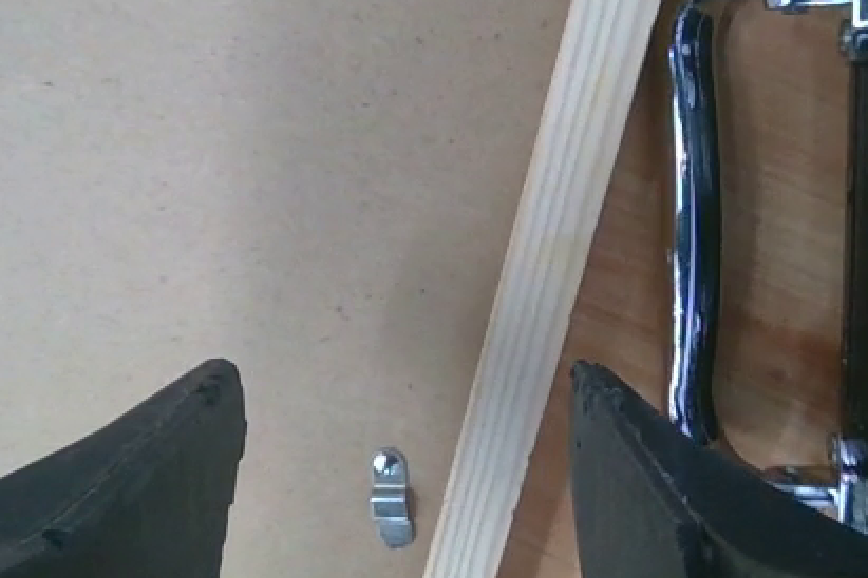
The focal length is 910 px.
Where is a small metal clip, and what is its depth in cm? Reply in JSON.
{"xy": [391, 517], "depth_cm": 19.5}
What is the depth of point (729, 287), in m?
0.177
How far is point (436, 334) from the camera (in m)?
0.185
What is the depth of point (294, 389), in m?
0.193
